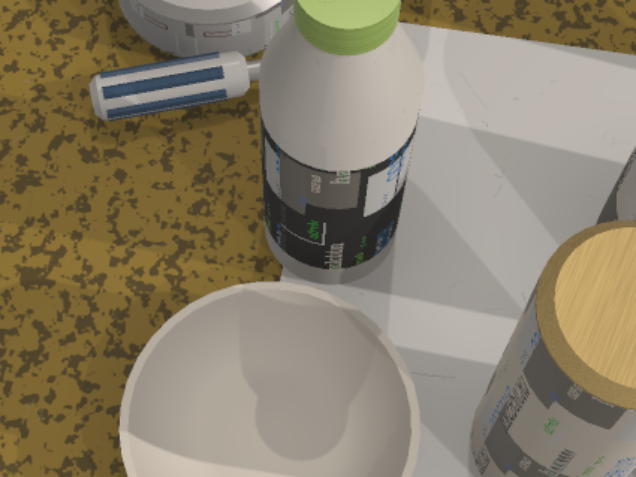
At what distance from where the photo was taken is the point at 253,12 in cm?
48.0

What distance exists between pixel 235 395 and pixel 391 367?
0.06m

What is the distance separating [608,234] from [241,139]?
0.20 metres

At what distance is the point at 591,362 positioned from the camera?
31.3 centimetres

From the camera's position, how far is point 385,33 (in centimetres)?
34.0

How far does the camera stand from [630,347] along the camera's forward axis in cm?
31.5

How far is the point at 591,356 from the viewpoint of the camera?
0.31 meters

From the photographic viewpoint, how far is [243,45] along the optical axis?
49.6 centimetres

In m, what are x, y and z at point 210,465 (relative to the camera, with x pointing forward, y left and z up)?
(0.431, 0.038, -0.080)

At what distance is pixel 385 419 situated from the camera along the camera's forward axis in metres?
0.43

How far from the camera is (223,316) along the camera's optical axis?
1.436 ft

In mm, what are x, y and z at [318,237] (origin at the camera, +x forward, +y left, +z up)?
(428, 0, 1)
